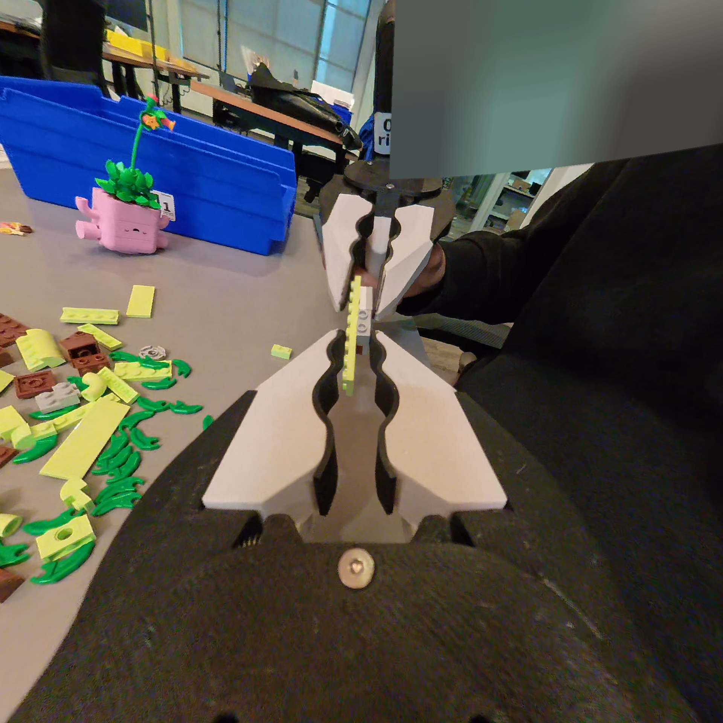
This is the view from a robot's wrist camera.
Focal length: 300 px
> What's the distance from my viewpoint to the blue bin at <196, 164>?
approx. 33.0 cm
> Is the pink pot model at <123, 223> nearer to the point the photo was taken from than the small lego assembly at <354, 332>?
no
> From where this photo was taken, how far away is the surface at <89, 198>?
approx. 34.5 cm
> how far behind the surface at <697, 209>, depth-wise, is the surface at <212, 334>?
approx. 8.7 cm
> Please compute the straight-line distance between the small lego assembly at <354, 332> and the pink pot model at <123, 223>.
approx. 29.3 cm
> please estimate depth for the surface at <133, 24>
approx. 360.3 cm
